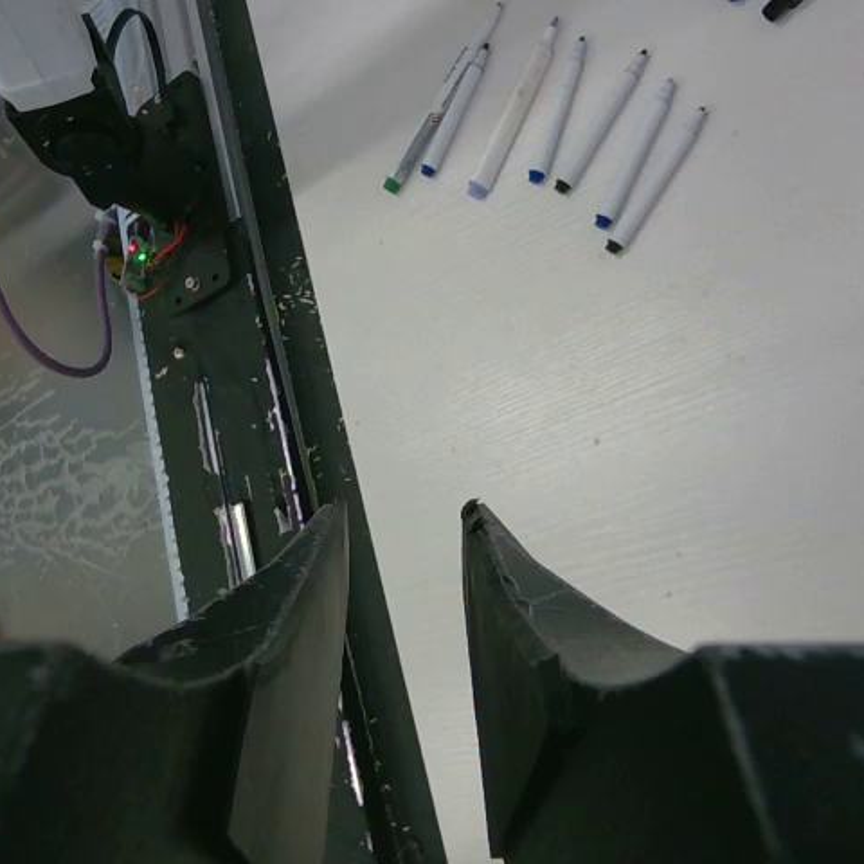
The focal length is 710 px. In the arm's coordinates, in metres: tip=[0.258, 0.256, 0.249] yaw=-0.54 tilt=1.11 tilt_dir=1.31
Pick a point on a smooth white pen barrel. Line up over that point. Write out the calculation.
Smooth white pen barrel: pixel (623, 179)
Where the gripper would land: (637, 528)
Offset right in the picture ≈ 0.003 m
Offset up in the picture ≈ 0.185 m
Picture right, in the arm's axes = (cos(yaw), sin(yaw)) = (cos(-0.54), sin(-0.54)) = (0.858, -0.514)
Picture up, in the arm's axes = (-sin(yaw), cos(yaw)) = (0.514, 0.858)
Move = offset right · picture right + offset up · picture up = 0.003 · (0.858, -0.514) + 0.185 · (0.514, 0.858) = (0.098, 0.157) m
Goal = tip + move = (0.258, 0.256) + (0.098, 0.157) = (0.356, 0.413) m
Distance to move = √(0.098² + 0.157²) = 0.185 m
Lined up to begin with (within 0.02 m)? 0.185 ≥ 0.02, so no
